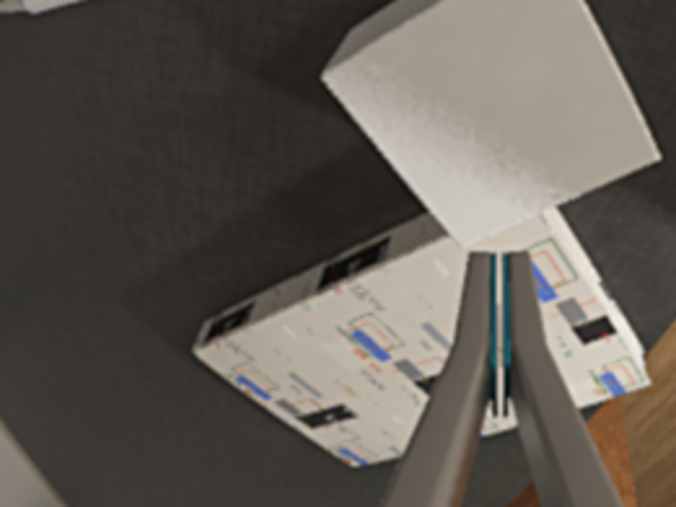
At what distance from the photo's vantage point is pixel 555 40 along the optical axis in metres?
0.154

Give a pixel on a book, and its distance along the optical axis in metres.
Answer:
(394, 327), 0.299 metres

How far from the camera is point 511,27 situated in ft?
0.510

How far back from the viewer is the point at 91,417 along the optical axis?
548 mm

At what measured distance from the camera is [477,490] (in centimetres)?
48.4

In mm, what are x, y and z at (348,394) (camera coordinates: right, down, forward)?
(4, 91, 355)

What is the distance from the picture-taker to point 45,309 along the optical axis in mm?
422

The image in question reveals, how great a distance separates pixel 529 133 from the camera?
0.179 metres

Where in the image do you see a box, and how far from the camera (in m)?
[493,89], 0.171 m

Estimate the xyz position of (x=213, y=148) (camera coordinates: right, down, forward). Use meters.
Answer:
(-0.064, -0.052, 0.277)

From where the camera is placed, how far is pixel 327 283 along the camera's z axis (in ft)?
0.966

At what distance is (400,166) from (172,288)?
215mm

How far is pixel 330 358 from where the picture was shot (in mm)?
331
